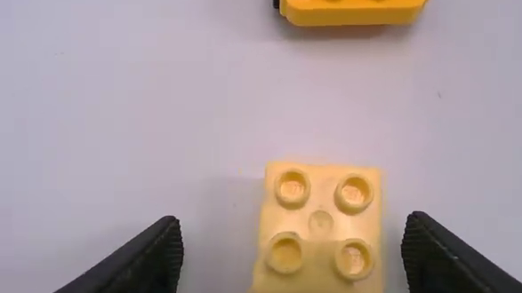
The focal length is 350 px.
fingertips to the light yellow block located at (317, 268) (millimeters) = 16
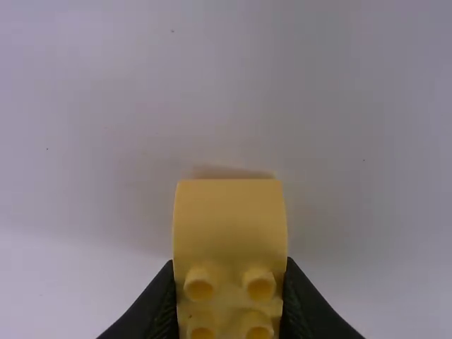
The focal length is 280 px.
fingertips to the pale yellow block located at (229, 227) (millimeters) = 28
